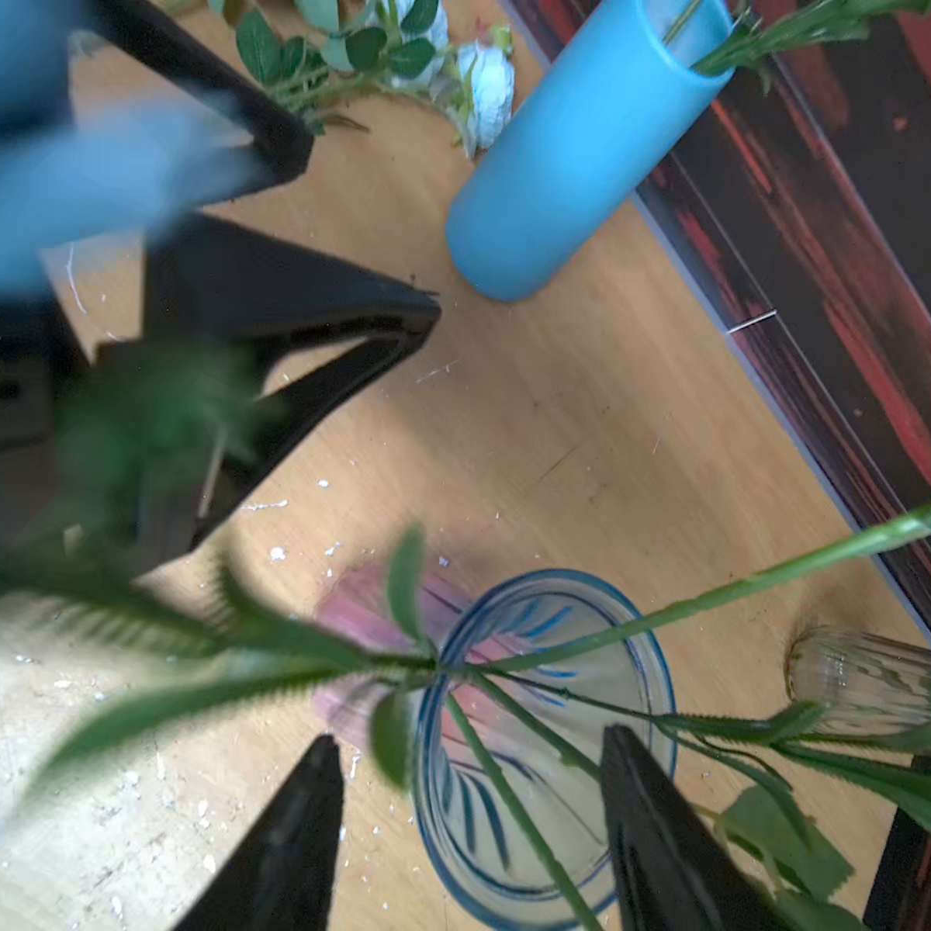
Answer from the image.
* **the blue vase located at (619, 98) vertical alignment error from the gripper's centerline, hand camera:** Up by 127 millimeters
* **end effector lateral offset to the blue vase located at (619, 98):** Right by 85 millimeters
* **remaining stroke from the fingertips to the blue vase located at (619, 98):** 280 millimeters
